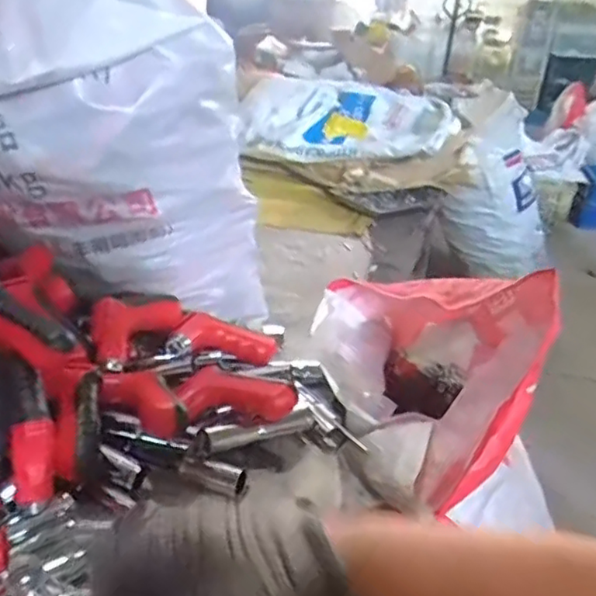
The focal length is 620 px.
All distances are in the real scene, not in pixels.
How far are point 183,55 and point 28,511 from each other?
500mm

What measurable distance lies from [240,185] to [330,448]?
0.383m

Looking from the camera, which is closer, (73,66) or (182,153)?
(73,66)

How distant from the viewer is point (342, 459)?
0.705 m

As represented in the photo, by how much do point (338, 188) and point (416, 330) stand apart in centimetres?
73.2

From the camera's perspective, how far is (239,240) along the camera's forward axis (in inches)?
33.25

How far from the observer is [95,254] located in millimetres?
746

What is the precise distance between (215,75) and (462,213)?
5.349 feet

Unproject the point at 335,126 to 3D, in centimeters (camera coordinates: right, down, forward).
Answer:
(11.2, -51.0, 183.3)

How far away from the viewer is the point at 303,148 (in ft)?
5.703

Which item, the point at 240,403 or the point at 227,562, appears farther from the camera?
the point at 240,403

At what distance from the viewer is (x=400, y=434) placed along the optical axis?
65.3 centimetres

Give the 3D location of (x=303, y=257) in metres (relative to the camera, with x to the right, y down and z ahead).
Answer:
(0.010, -0.079, 1.193)

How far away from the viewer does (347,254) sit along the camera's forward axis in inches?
49.45

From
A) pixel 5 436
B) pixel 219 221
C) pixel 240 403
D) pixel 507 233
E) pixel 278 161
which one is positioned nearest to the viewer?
pixel 5 436

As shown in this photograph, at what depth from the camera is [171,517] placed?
1.857 feet

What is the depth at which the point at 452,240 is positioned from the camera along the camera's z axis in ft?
7.438

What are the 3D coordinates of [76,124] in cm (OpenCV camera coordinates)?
(-23.8, -18.6, 66.1)

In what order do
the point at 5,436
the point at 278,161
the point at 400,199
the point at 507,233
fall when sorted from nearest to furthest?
the point at 5,436 → the point at 400,199 → the point at 278,161 → the point at 507,233

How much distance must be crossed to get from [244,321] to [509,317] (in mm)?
351

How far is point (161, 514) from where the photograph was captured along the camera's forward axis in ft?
1.859

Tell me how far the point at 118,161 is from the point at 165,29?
16.1 cm
